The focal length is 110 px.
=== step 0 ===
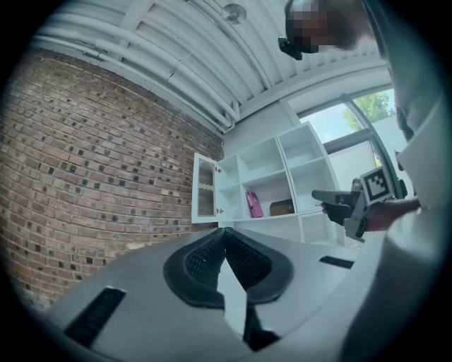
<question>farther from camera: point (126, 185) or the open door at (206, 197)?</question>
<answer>Comparing the open door at (206, 197) and point (126, 185), the more distant object is the open door at (206, 197).</answer>
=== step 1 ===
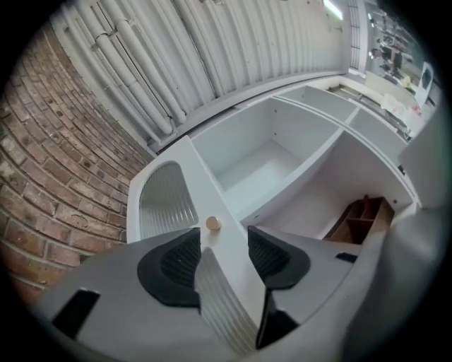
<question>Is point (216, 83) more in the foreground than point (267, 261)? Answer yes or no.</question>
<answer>no</answer>
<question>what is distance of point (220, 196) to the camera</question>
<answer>The estimated depth of point (220, 196) from the camera is 19.4 cm.</answer>
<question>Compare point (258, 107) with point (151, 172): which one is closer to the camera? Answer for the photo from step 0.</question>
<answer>Comparing how far point (258, 107) and point (151, 172) are from the camera, the nearer is point (151, 172).</answer>
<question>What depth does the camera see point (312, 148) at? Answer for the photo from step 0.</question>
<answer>From the lens, point (312, 148) is about 74.3 cm away.</answer>
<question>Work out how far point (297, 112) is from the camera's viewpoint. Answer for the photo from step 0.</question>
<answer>The distance between the lens and point (297, 112) is 126.8 cm.</answer>
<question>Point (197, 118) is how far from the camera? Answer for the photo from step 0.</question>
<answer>From the look of it, point (197, 118) is 135.7 cm from the camera.</answer>
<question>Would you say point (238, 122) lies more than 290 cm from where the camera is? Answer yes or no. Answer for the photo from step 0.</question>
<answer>no</answer>
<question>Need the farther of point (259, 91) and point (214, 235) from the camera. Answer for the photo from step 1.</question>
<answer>When point (259, 91) and point (214, 235) are compared by camera distance, the farther is point (259, 91).</answer>
